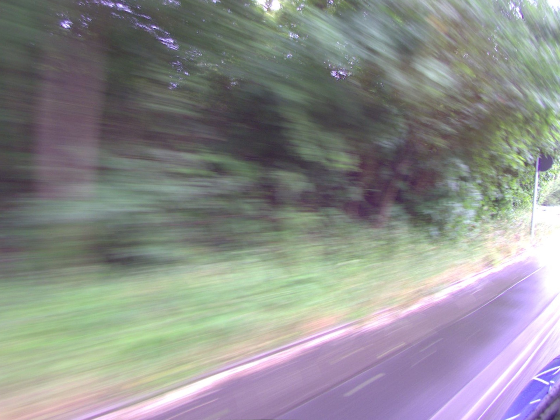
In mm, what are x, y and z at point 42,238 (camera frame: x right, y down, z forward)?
(-2021, 232, 2869)

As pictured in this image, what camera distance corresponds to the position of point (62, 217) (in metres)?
2.61

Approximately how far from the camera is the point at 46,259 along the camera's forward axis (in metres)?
3.25

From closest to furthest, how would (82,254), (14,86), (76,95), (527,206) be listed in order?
(14,86)
(76,95)
(82,254)
(527,206)

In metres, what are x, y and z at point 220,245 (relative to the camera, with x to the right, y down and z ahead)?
(-0.98, 0.55, 5.62)

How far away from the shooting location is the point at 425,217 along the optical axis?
10033 mm

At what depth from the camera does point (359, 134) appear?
5.90 metres

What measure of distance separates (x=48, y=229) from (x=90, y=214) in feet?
1.26

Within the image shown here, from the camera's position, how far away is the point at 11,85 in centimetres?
276

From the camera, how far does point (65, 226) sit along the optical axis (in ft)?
10.5

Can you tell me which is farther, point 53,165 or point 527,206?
point 527,206

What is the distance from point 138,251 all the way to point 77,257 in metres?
0.99

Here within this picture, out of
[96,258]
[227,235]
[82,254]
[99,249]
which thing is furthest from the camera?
[227,235]

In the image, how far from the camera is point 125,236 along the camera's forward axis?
12.7ft

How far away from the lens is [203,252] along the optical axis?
17.3ft

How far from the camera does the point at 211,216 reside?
211 inches

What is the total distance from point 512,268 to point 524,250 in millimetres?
3033

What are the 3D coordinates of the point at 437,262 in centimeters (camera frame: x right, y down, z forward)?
(287, 93, 651)

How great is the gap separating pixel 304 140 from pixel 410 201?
221 inches

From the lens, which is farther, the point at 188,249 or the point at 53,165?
the point at 188,249

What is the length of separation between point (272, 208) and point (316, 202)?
2.04 meters

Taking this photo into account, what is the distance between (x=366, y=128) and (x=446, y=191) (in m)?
4.17

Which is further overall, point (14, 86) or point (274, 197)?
point (274, 197)
